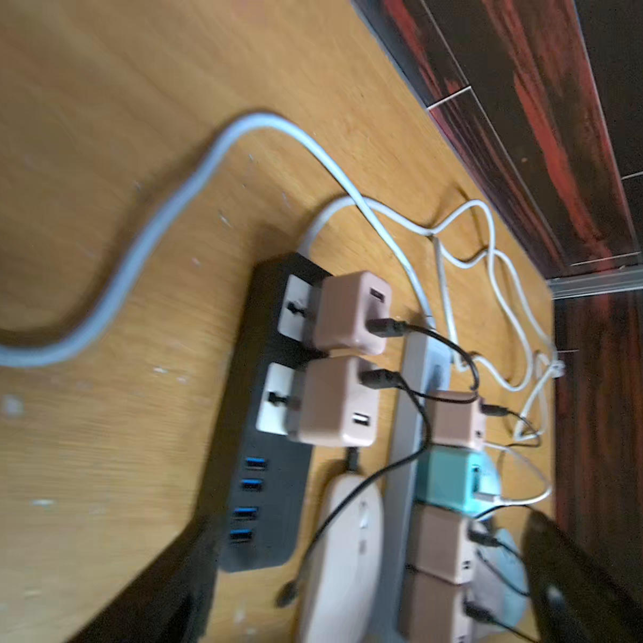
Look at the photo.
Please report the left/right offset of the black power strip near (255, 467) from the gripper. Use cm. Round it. Left 6 centimetres
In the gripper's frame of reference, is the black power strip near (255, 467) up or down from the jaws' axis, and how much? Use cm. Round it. Down 6 centimetres
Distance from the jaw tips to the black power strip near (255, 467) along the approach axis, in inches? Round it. 3 inches
